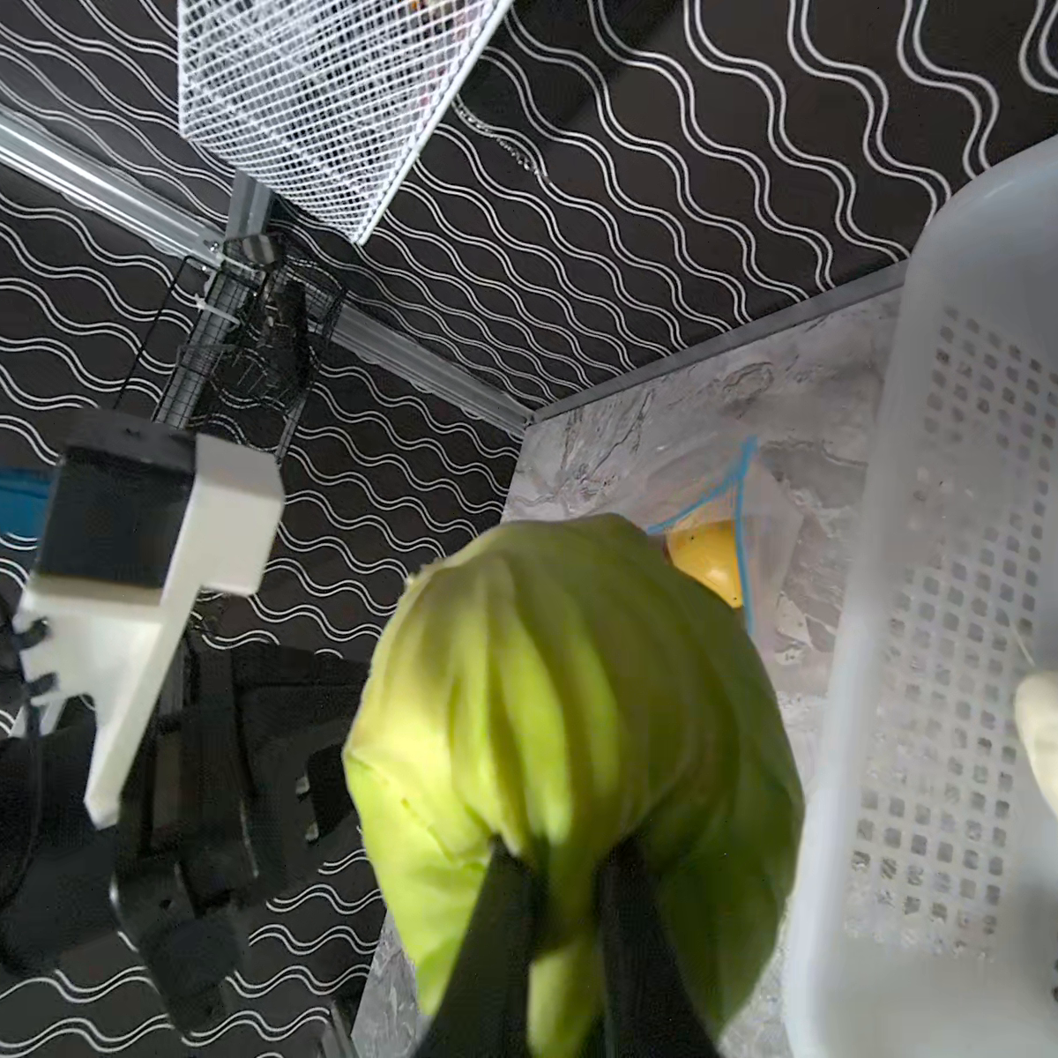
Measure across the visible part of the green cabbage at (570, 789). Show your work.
Physical size ≈ 7.3 cm
Endpoints: (367, 848), (782, 728)
Size in the image = √((782 - 367)² + (848 - 728)²) = 432 px
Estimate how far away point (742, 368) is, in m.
0.503
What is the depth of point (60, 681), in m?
0.149
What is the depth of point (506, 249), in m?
0.573
